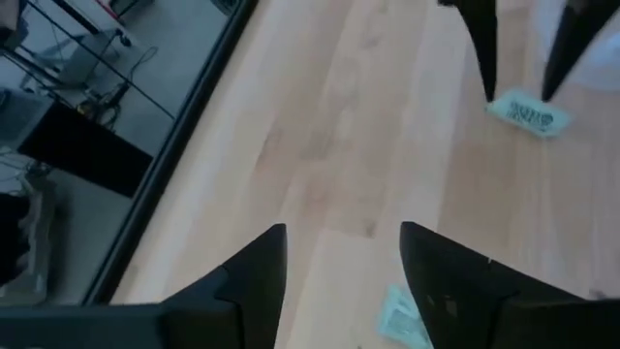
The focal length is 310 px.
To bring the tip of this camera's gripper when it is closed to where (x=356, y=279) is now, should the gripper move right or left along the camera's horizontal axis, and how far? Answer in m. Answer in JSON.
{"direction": "right", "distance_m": 0.024}

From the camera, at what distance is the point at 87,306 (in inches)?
1.40

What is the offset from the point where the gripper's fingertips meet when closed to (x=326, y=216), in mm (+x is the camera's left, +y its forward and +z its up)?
(-3, 164, -15)

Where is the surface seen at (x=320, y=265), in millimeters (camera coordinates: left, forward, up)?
(-6, 257, -72)

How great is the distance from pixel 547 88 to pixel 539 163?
0.063m

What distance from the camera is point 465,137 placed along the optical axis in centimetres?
25.8

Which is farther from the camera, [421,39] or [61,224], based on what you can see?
[61,224]

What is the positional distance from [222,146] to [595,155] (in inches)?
13.16

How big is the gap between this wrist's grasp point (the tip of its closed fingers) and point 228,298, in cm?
5.7

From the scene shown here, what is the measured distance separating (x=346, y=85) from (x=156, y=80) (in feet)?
7.071

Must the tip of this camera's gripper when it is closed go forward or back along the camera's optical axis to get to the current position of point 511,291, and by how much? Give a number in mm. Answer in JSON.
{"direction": "back", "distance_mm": 49}

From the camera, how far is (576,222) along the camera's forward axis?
20.4cm

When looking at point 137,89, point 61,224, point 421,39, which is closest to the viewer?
point 421,39

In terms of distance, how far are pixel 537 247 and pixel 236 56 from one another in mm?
395

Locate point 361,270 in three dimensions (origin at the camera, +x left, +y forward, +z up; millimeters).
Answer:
(-38, 243, -72)

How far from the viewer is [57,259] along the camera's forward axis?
1697 millimetres

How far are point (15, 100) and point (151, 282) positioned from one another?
163.9 centimetres

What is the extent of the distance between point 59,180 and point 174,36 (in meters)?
1.257

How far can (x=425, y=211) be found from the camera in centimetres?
24.4

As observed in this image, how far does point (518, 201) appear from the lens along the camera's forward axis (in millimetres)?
223

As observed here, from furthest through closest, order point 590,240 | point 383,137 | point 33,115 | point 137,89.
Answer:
point 137,89 → point 33,115 → point 383,137 → point 590,240

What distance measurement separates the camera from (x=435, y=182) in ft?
0.824

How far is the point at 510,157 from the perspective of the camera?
238mm

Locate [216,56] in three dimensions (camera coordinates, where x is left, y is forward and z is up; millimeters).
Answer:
(128, 417, 161)

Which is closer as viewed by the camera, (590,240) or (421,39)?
(590,240)

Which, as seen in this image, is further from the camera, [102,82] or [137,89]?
[102,82]

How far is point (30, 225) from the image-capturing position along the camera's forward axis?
168.0cm
